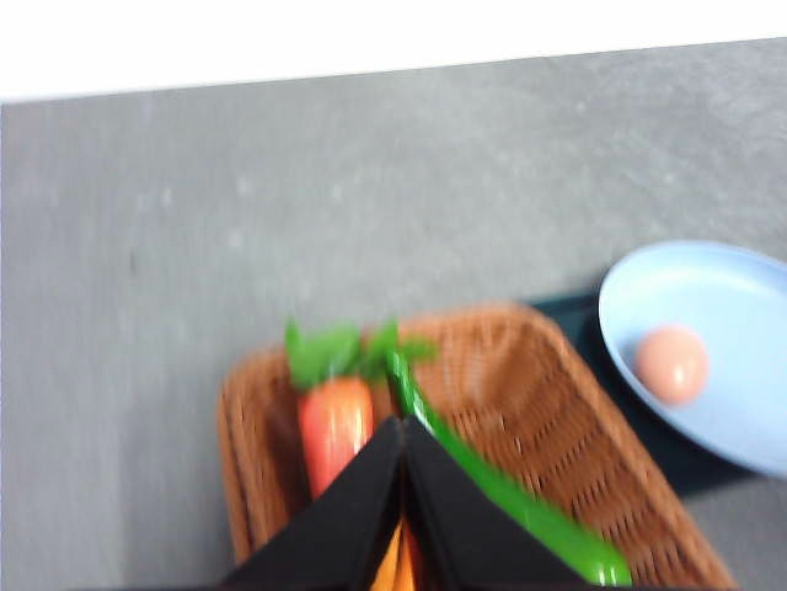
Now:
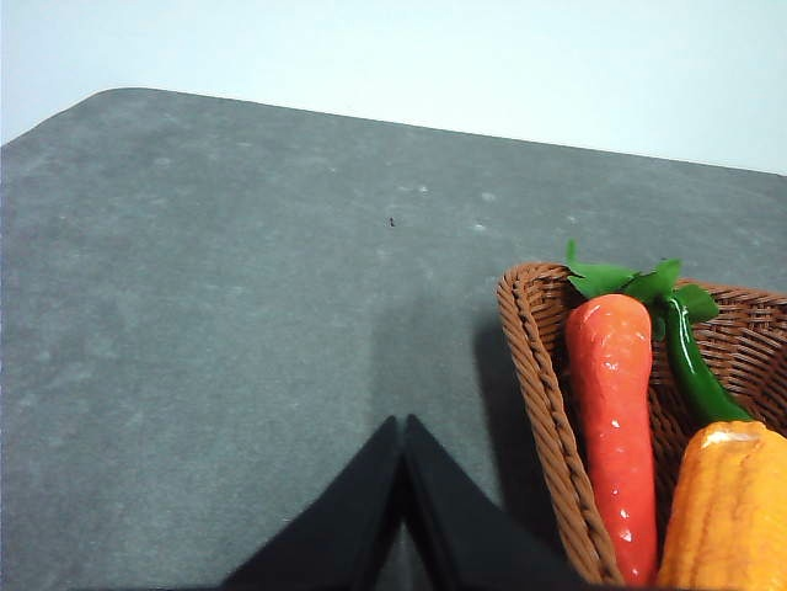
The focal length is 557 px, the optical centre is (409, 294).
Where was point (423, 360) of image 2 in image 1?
[179, 463]
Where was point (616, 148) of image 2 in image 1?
[384, 66]
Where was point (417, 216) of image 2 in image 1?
[163, 244]
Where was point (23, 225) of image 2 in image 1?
out of view
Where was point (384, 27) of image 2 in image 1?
out of view
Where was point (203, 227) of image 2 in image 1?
out of view
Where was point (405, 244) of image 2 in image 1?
[150, 295]
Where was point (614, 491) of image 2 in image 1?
out of view
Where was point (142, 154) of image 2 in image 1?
out of view
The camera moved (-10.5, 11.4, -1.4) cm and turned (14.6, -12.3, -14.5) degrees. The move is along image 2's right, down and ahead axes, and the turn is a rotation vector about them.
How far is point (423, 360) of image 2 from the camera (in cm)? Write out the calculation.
Same point in image 1: (179, 463)
Lens distortion: small
With the camera's turn undone = (179, 463) rotated by (-14.6, 12.3, 14.5) degrees = (240, 561)
Shift in y = 561 - 360 = 201 px
Pixels from centre = 561 - 294 = 267 px
Depth = (focal length × move down - pixels from centre × move ahead) / shift = (557 × 11.4 - 267 × (-1.4)) / 201 = (6349.8 - (-373.8)) / 201 = 6723.6 / 201 = 33.5 cm
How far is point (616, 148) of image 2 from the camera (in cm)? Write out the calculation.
Same point in image 1: (384, 66)
Lens distortion: small
With the camera's turn undone = (384, 66) rotated by (-14.6, 12.3, 14.5) degrees = (540, 231)
Shift in y = 231 - 148 = 83 px
Pixels from centre = 231 - 294 = -63 px
Depth = (focal length × move down - pixels from centre × move ahead) / shift = (557 × 11.4 - (-63) × (-1.4)) / 83 = (6349.8 - 88.2) / 83 = 6261.6 / 83 = 75.4 cm
